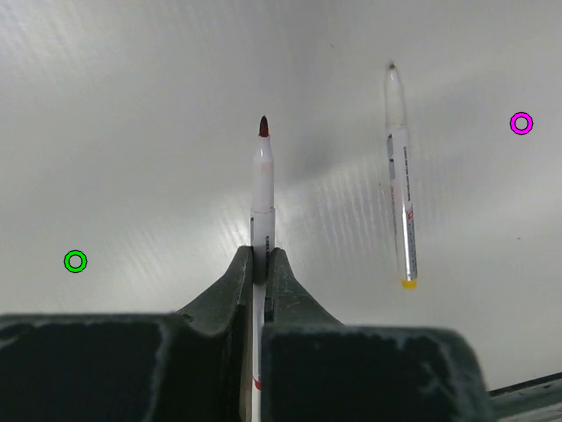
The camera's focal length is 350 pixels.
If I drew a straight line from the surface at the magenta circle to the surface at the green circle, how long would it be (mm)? 260
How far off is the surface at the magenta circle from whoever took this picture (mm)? 185
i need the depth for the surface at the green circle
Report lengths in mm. 195
